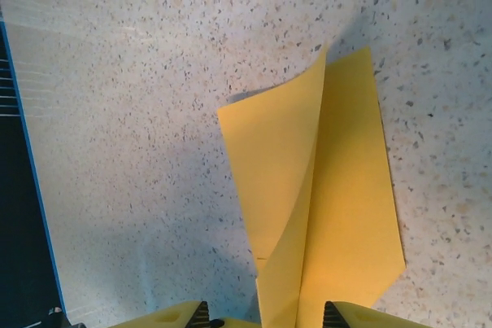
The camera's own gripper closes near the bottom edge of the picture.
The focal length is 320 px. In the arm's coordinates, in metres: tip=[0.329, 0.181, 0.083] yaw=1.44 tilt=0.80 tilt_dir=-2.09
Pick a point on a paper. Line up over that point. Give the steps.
Paper: pixel (304, 140)
Where the gripper would land: (377, 251)
Error right in the picture: about -0.042 m
Error up in the picture: about 0.050 m
Picture right, in the arm's axes = (cos(yaw), sin(yaw)) = (cos(1.44), sin(1.44)) = (0.130, 0.991)
Picture up, in the arm's axes = (-sin(yaw), cos(yaw)) = (-0.991, 0.130)
Move = error right * picture right + error up * picture up = -0.042 * (0.130, 0.991) + 0.050 * (-0.991, 0.130) = (-0.055, -0.035) m
New position = tip + move = (0.329, 0.181) + (-0.055, -0.035) = (0.274, 0.146) m
Distance to move = sqrt((-0.055)^2 + (-0.035)^2) = 0.065 m
Already lined up (within 0.02 m)? 0.065 >= 0.02, so no
